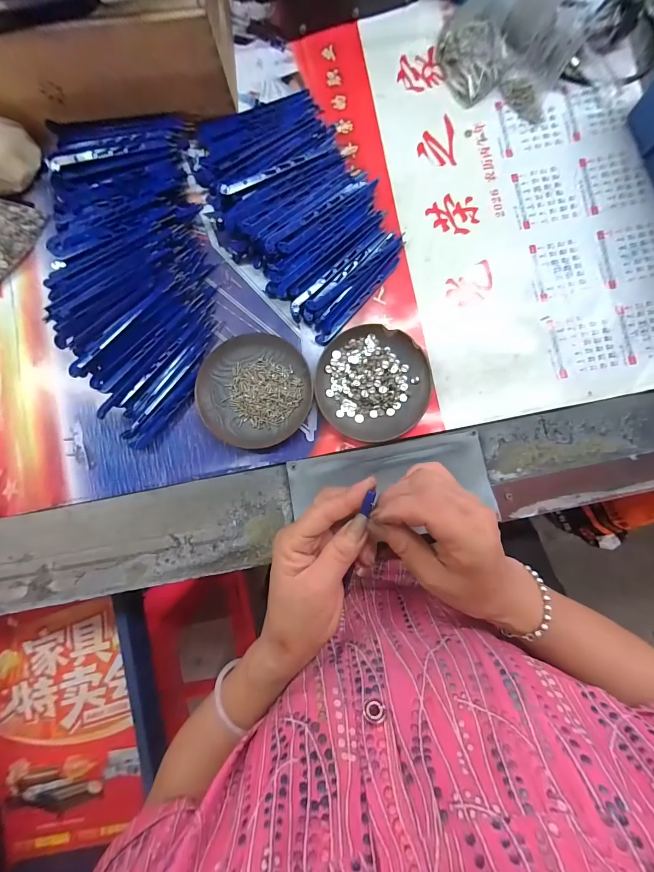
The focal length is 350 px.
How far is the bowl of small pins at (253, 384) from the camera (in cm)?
35.9
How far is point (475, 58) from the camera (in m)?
0.350
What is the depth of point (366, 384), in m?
0.344
